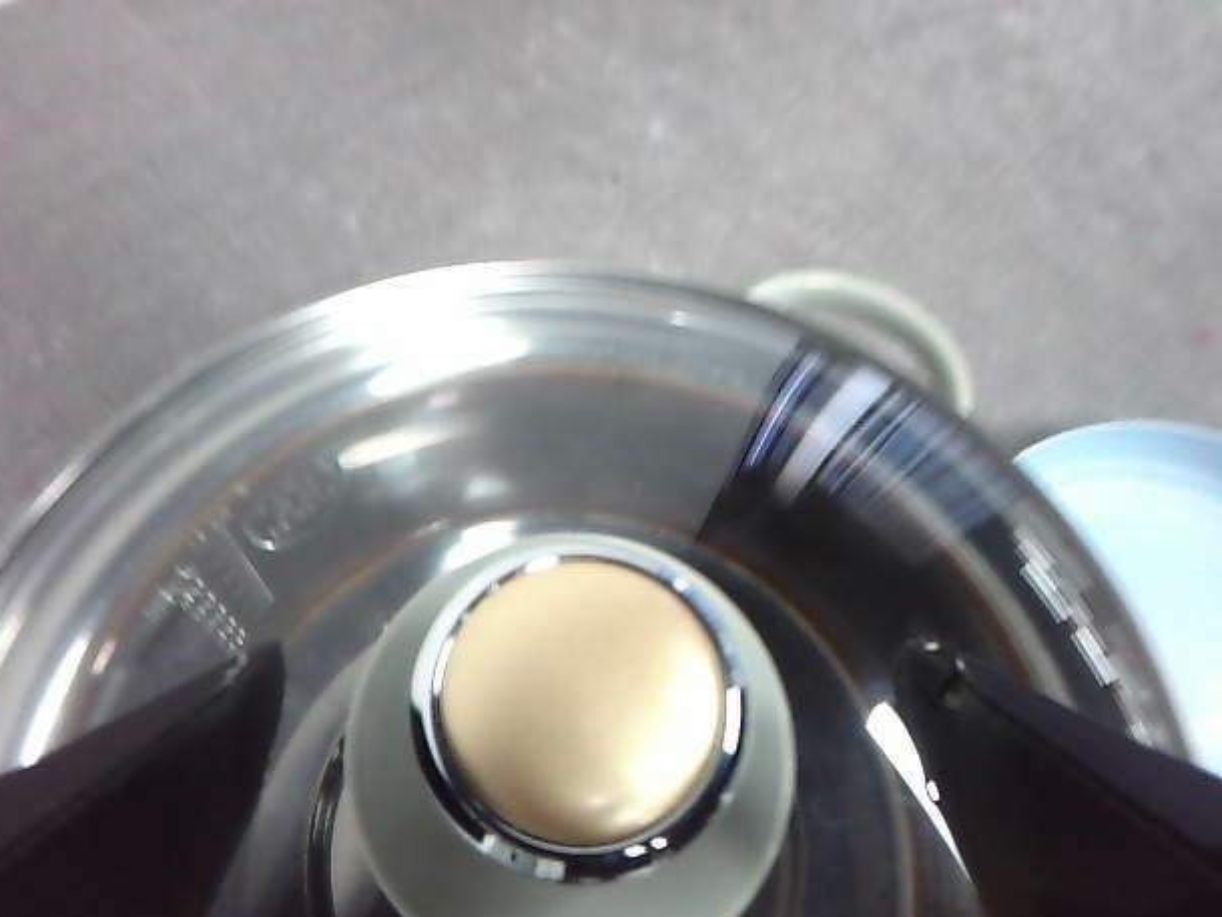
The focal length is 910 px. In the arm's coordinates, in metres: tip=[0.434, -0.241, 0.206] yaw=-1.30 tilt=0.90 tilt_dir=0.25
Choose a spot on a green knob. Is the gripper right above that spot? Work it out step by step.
Green knob: at (576, 729)
Spot straight below the gripper: (594, 666)
Offset right in the image ≈ -0.003 m
Offset up in the image ≈ -0.010 m
Image right, in the arm's axes = (cos(yaw), sin(yaw)) = (cos(-1.30), sin(-1.30)) = (0.267, -0.964)
Image up, in the arm's axes = (-sin(yaw), cos(yaw)) = (0.964, 0.267)
Move = offset right * image right + offset up * image up = -0.003 * (0.267, -0.964) + (-0.010) * (0.964, 0.267) = (-0.010, 0.000) m
Goal = tip + move = (0.434, -0.241) + (-0.010, 0.000) = (0.424, -0.241) m
Distance to move = sqrt((-0.010)^2 + 0.000^2) = 0.010 m
Lined up (within 0.02 m)? 0.010 < 0.02, so yes
